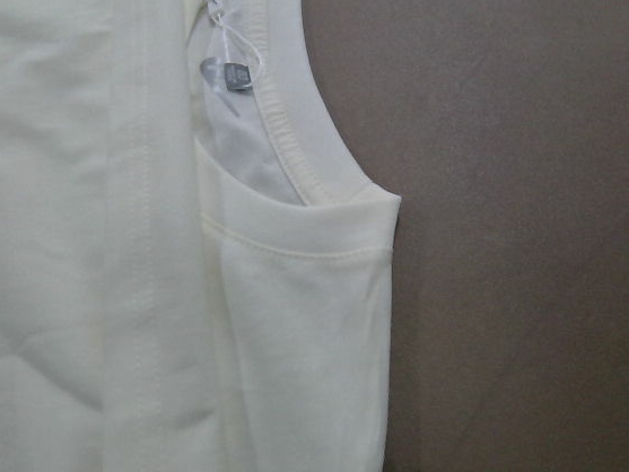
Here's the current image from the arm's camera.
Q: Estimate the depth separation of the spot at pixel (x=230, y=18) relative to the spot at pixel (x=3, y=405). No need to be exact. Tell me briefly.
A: Estimated 0.06 m.
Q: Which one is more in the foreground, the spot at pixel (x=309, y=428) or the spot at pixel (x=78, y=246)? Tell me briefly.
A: That would be the spot at pixel (x=309, y=428).
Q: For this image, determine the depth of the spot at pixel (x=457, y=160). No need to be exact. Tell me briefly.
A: 0.21 m.
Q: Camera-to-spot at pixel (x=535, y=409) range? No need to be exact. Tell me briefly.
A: It's 0.17 m away.
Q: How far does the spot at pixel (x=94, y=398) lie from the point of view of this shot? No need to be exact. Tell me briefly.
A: I'd estimate 0.19 m.
